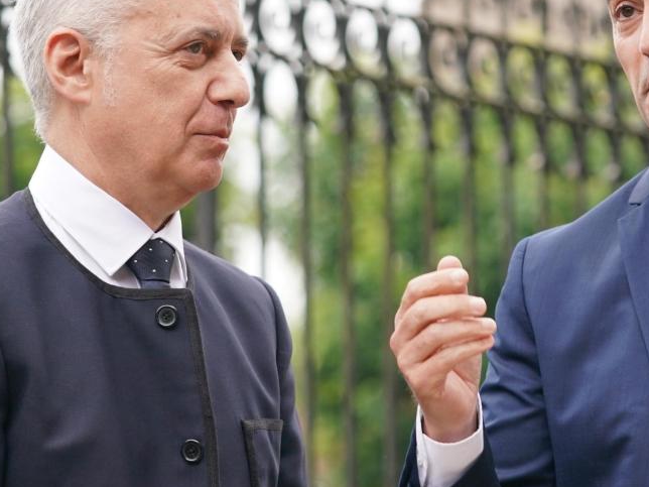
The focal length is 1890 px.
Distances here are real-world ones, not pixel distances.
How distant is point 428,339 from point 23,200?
63 cm

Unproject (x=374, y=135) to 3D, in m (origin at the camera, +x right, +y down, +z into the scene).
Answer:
(0.32, -0.68, 11.97)

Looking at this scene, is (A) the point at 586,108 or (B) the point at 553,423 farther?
(A) the point at 586,108

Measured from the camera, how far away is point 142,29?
8.74 ft

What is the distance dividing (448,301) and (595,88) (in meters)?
4.40

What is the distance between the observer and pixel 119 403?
8.29 ft

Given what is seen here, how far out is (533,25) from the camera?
90.1 ft

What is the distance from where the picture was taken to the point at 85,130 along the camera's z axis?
106 inches

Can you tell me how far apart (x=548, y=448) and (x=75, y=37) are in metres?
0.94

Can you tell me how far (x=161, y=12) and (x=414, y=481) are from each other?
2.49 feet

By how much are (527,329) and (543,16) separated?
343 centimetres

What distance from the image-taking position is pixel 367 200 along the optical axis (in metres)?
24.1

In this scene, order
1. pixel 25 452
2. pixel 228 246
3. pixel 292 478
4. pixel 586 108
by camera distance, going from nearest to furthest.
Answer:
pixel 25 452 → pixel 292 478 → pixel 586 108 → pixel 228 246

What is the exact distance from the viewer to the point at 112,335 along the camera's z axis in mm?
2569

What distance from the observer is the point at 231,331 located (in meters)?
2.76

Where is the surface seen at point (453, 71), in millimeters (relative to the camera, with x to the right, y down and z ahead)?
(456, -606, 6643)

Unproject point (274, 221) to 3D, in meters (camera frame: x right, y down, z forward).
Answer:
(-0.81, -0.36, 30.83)

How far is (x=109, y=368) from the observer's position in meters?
2.54

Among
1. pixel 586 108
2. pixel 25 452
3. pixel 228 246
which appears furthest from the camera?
pixel 228 246

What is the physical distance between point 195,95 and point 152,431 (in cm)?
48

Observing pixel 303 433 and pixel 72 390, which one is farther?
pixel 303 433

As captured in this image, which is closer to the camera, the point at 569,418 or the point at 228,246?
the point at 569,418

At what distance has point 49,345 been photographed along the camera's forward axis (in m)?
2.51
